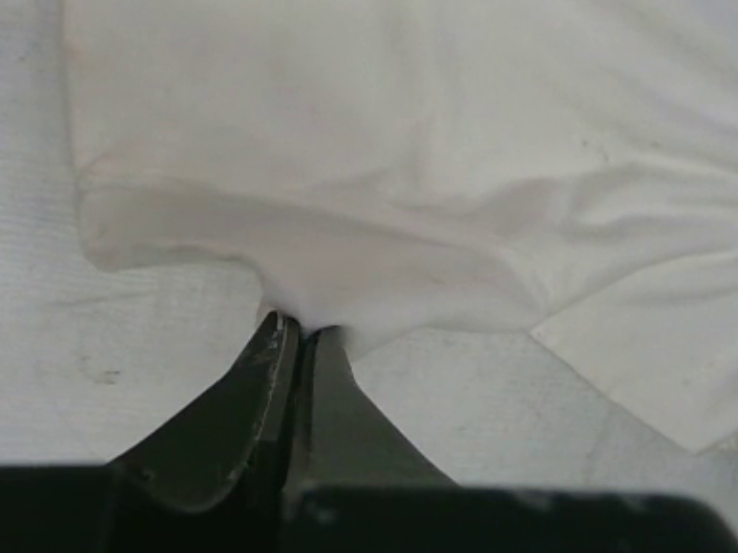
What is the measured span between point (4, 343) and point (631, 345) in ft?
0.95

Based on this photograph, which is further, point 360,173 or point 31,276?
point 360,173

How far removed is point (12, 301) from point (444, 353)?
18.2 cm

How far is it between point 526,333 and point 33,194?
222mm

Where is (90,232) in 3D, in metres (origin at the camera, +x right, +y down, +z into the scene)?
(-0.101, -0.016, 0.267)

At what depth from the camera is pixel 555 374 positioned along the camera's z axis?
37.1 centimetres

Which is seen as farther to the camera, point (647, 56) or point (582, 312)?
point (582, 312)

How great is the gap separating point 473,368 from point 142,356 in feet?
0.49

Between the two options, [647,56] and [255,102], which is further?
[647,56]

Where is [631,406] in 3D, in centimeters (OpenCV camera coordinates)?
(13.6, 6.7, 39.8)

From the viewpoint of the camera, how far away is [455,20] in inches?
11.41

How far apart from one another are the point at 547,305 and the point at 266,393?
27.2cm

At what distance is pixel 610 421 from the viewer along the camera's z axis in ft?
1.30

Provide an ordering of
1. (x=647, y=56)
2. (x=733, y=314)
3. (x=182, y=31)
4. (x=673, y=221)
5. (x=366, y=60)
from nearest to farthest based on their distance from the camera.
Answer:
(x=182, y=31)
(x=366, y=60)
(x=647, y=56)
(x=673, y=221)
(x=733, y=314)

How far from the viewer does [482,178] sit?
31.9 centimetres

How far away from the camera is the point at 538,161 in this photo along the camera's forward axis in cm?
32.5

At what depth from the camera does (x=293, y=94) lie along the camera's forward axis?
0.28m

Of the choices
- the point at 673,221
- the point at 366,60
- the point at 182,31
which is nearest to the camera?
the point at 182,31

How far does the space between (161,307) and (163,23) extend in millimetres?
105

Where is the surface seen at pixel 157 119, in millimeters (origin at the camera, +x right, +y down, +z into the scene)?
(-75, -56, 262)

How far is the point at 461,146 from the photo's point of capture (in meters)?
0.31

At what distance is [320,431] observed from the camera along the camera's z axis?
3.49 inches

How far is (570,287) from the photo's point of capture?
35.7 centimetres
